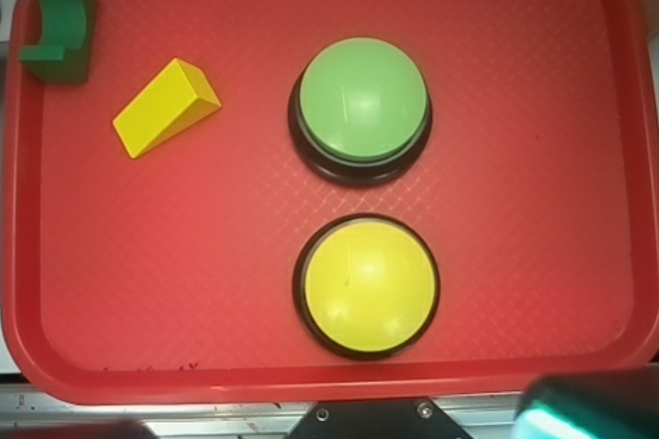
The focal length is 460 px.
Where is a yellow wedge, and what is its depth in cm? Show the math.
Position in the image: (168, 108)
Edges: (116, 131), (206, 78)
Size in pixels = √((206 − 116)² + (131 − 78)²) = 104 px
Actual size ≈ 6.7 cm
Depth = focal length × actual size / size in pixels = 460 × 6.7 / 104 = 29.6 cm
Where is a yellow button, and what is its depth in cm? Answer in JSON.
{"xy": [368, 287], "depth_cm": 25.1}
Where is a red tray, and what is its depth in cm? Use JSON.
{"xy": [337, 361], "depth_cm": 28.6}
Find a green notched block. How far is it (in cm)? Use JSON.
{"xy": [60, 30], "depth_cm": 28.3}
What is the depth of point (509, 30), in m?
0.30
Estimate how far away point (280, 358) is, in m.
0.29
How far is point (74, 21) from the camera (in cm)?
28.2
